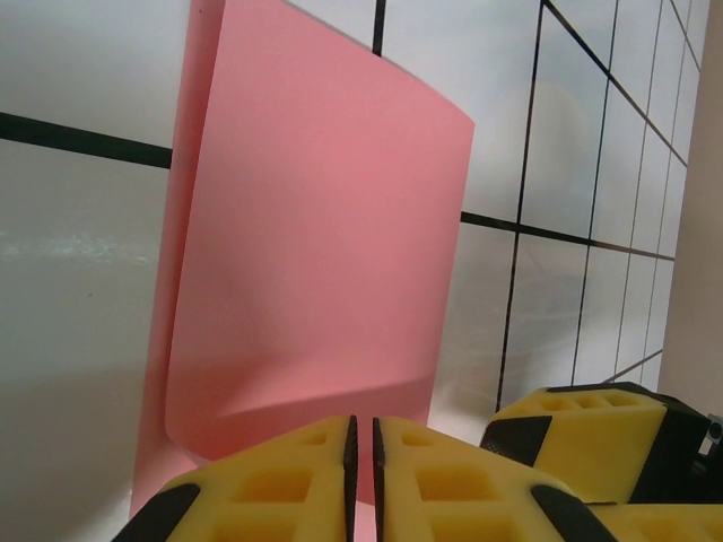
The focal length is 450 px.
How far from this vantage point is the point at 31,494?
0.249ft

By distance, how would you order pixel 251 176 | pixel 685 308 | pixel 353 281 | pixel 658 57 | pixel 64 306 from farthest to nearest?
pixel 685 308 > pixel 658 57 > pixel 353 281 > pixel 251 176 > pixel 64 306

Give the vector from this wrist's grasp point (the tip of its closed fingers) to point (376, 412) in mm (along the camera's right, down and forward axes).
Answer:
(4, 9, 46)

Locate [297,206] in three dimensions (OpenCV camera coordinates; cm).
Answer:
(-1.5, -1.7, 10.9)

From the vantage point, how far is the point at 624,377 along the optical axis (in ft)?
1.218

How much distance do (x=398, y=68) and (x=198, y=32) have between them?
0.062 m

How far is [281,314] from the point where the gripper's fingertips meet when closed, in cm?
3.5

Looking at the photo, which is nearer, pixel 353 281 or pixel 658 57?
pixel 353 281

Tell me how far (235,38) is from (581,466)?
0.546 feet

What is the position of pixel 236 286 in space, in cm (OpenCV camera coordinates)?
(-2.7, 0.3, 10.0)

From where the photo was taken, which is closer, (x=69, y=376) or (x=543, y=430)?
(x=69, y=376)

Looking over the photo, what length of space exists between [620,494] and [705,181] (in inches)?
19.39

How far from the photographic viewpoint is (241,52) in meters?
0.094

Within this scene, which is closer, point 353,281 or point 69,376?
point 69,376

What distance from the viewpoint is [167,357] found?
0.297 ft

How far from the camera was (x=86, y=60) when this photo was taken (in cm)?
7.5

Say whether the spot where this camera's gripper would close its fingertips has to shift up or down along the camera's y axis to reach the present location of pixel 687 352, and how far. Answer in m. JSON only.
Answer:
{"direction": "down", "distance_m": 0.059}

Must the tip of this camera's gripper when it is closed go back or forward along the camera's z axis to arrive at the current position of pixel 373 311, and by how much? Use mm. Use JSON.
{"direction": "forward", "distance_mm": 39}

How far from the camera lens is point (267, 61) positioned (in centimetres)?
9.9

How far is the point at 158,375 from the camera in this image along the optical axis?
89 mm

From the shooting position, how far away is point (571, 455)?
0.153 m

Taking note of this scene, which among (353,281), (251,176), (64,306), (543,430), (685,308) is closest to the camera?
(64,306)

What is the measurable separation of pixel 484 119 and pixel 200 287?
0.125 metres

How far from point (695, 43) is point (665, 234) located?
18.9cm

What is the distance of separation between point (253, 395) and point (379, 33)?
0.102 meters

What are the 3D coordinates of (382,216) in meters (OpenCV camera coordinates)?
(0.007, -0.017, 0.132)

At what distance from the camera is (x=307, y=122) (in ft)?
0.357
